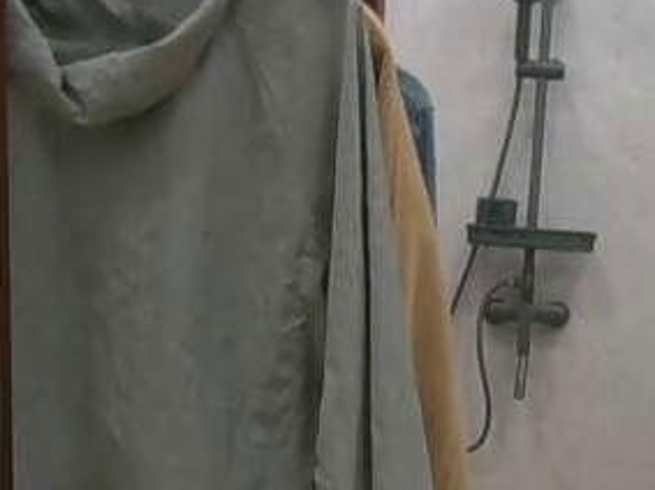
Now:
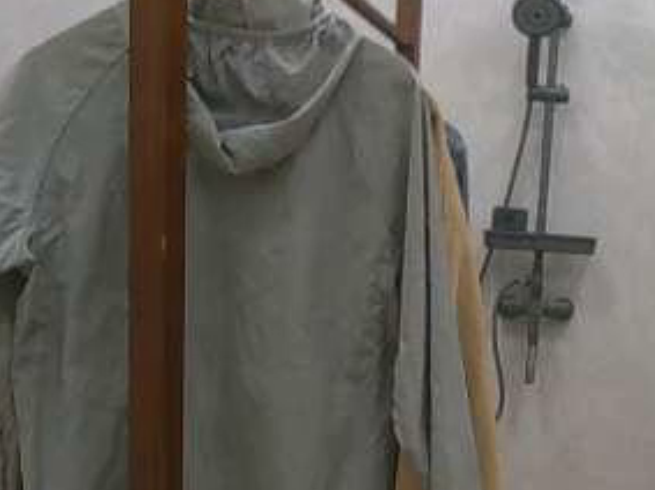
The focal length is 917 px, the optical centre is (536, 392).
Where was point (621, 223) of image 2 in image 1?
[623, 216]
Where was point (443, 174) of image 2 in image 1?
[393, 134]
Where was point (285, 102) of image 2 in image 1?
[156, 21]
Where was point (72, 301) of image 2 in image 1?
out of view
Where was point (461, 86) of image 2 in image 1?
[442, 60]
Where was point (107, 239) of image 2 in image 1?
out of view
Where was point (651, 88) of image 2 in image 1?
out of view
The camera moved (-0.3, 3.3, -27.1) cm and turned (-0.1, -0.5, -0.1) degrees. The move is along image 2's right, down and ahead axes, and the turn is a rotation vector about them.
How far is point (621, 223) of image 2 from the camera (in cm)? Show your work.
In image 1: (623, 216)
Lens distortion: small
With the camera's turn undone = (623, 216) rotated by (0.1, 0.5, 0.1) degrees = (631, 214)
Shift in x = 631 - 621 = 10 px
Pixels from centre = 631 - 536 = 95 px
Depth = (focal length * move right - pixels from centre * move ahead) / shift = (917 * (-0.3) - 95 * (-27.1)) / 10 = (-275.1 - (-2574.5)) / 10 = 2299.4 / 10 = 229.9 cm
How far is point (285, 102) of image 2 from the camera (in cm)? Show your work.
In image 1: (156, 21)
Lens distortion: small
With the camera's turn undone = (156, 21) rotated by (0.1, 0.5, 0.1) degrees = (166, 20)
Shift in x = 166 - 285 = -119 px
Pixels from centre = 166 - 536 = -370 px
Depth = (focal length * move right - pixels from centre * move ahead) / shift = (917 * (-0.3) - (-370) * (-27.1)) / (-119) = (-275.1 - 10027) / (-119) = -10302.1 / (-119) = 86.6 cm
